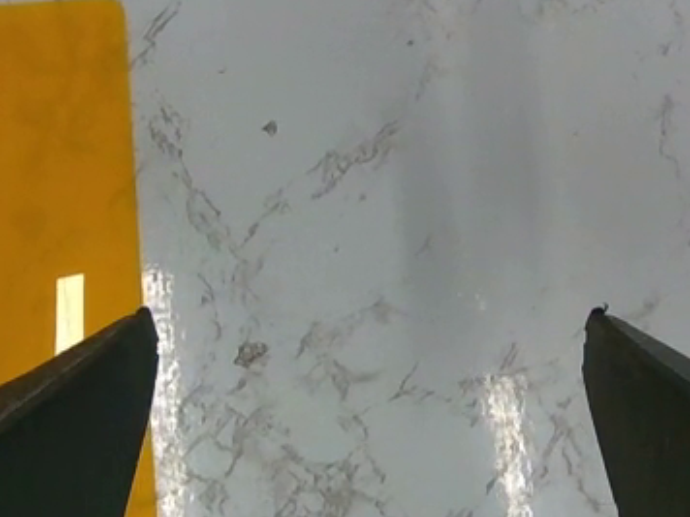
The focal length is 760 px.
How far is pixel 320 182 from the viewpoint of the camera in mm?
272

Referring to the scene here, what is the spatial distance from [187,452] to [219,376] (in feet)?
0.100

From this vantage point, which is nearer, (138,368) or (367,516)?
(138,368)

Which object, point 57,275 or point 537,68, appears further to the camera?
point 57,275

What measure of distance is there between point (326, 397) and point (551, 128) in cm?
12.5

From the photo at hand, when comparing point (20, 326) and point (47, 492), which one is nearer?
point (47, 492)

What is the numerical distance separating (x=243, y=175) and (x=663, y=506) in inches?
7.78

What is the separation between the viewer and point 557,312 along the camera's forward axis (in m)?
0.266

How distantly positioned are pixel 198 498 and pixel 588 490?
0.461 feet

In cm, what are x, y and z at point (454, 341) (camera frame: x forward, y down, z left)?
(27.0, 2.9, -3.9)

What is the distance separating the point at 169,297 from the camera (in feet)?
0.920

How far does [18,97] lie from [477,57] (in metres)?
0.168

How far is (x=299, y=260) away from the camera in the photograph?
0.900 ft

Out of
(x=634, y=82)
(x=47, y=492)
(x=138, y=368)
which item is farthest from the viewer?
(x=634, y=82)

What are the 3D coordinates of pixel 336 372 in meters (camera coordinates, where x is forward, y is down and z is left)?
(0.275, 0.041, 0.003)

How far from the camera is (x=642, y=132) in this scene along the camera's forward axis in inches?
10.23

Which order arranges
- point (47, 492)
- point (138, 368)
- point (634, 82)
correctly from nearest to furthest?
point (47, 492) < point (138, 368) < point (634, 82)

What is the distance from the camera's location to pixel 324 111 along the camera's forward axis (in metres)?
0.271

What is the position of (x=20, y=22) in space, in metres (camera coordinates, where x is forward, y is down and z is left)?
(0.280, -0.087, 0.120)

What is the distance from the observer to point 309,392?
276 millimetres

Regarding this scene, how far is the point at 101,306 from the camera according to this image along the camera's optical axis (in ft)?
0.925

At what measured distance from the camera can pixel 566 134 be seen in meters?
0.262

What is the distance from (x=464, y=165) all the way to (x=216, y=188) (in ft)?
0.294
